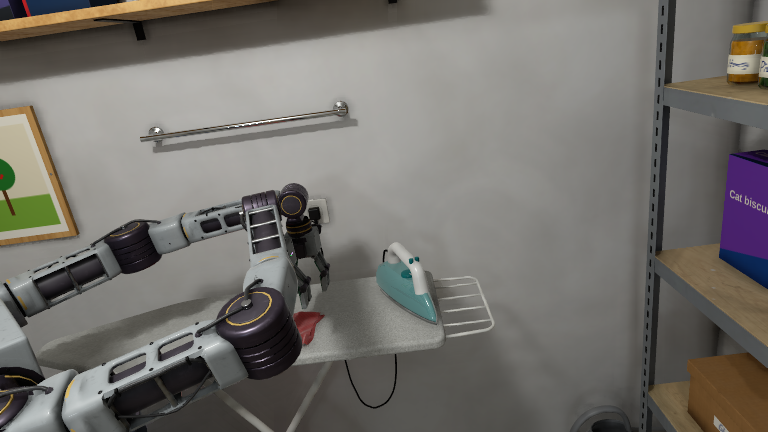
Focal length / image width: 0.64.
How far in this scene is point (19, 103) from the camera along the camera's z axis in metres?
1.50

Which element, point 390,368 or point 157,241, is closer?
point 157,241

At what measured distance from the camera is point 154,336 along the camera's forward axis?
4.493ft

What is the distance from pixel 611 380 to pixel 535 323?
0.40 meters

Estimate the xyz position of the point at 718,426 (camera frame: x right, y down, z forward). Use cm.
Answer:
(79.6, 50.1, 119.0)

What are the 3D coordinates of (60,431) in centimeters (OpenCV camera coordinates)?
(-41.0, 27.3, 63.4)

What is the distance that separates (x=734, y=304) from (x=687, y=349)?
0.92 m

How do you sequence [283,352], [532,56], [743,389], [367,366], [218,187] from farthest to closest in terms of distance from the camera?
[367,366], [218,187], [532,56], [743,389], [283,352]

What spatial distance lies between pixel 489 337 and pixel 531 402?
33.9cm

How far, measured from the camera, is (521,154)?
5.143ft

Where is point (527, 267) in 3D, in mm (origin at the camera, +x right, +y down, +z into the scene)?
(488, 175, 1700)

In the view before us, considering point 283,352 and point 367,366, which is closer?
point 283,352

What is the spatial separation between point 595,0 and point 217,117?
1.15m

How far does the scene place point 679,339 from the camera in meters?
1.80

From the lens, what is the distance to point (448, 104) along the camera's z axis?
4.965 ft

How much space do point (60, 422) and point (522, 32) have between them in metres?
1.40

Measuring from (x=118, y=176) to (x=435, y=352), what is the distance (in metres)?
1.22

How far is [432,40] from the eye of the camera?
1.45 metres

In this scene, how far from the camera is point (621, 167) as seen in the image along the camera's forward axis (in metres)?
1.58

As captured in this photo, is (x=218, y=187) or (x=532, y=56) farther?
(x=218, y=187)

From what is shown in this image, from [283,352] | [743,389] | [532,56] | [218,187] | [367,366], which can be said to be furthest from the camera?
[367,366]

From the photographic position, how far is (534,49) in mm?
1462

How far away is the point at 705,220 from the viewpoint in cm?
164.8
